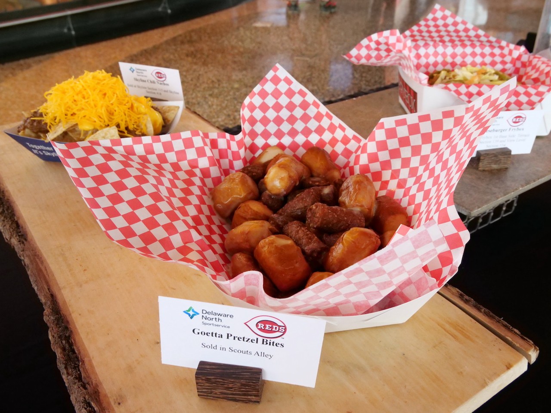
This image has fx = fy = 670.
(1) What depth would a depth sensor at the camera report for the browned goetta piece seen at x=333, y=218, in cm? A rough figure will do.
Solution: 48
(2) What depth would a depth sensor at the camera report for the point at x=491, y=337, in cm? A rough figure will do.
Solution: 47
(3) What depth would a depth sensor at the camera report for the shredded cheddar cheese, in cm? A rough figure will do.
Solution: 64
(4) What depth would a depth sensor at the camera report for the dark wooden card holder block seen at x=229, y=382, in cm? A rough figure will do.
Solution: 43
(5) What depth would a depth sensor at the camera report for the point at x=244, y=286, in cm? A rough figure will do.
Solution: 43
(6) What depth would a depth sensor at the camera report for the point at x=276, y=177, in cm? A rough figure will do.
Solution: 51
